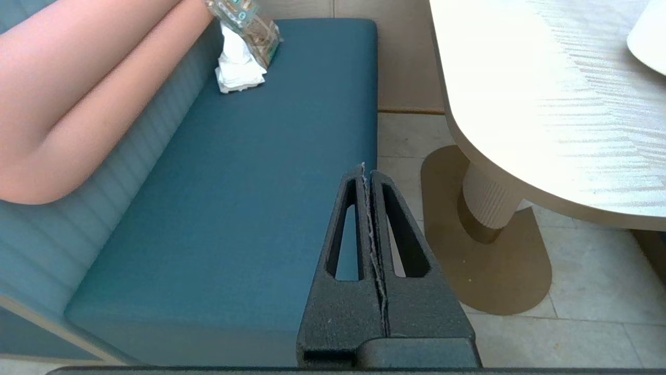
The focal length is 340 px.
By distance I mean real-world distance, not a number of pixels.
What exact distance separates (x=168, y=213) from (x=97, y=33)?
1.148 feet

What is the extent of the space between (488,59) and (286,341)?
548 millimetres

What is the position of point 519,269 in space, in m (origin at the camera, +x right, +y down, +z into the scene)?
(0.601, 0.263, 1.080)

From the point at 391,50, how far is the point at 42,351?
1.52 meters

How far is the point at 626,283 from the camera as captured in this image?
3.397 feet

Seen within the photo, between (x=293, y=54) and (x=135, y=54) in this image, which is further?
(x=293, y=54)

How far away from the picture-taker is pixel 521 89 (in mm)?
434

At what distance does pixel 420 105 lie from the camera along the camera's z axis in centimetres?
167.9

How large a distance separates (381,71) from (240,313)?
1326 mm

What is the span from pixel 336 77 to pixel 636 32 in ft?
2.35

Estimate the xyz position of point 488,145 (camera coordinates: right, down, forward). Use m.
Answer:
(0.170, -0.046, 0.366)

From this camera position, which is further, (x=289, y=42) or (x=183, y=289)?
(x=289, y=42)

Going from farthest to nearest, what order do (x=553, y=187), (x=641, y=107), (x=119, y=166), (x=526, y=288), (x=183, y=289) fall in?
(x=526, y=288), (x=119, y=166), (x=183, y=289), (x=641, y=107), (x=553, y=187)

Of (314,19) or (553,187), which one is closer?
(553,187)

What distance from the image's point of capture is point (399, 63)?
154.1 cm

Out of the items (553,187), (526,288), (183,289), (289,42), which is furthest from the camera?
(289,42)

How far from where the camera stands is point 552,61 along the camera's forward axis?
482mm

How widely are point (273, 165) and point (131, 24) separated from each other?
39.1cm

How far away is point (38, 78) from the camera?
0.49 m

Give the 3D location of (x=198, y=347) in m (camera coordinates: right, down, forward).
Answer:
(-0.249, 0.297, 0.625)

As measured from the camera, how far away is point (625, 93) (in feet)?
1.40

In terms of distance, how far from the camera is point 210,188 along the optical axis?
2.454 ft

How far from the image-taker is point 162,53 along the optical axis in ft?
2.44
